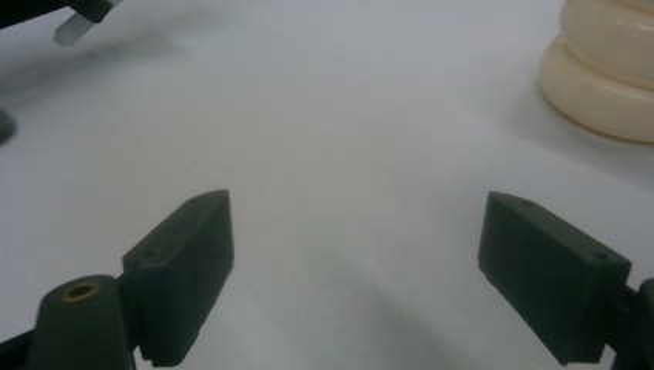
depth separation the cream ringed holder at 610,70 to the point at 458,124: 0.045 meters
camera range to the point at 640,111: 0.170 meters
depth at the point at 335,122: 0.231 meters
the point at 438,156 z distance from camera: 0.200 meters
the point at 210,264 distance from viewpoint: 0.081 meters
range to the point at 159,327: 0.064 meters
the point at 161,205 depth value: 0.200 meters
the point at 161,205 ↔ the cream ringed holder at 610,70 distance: 0.256 meters
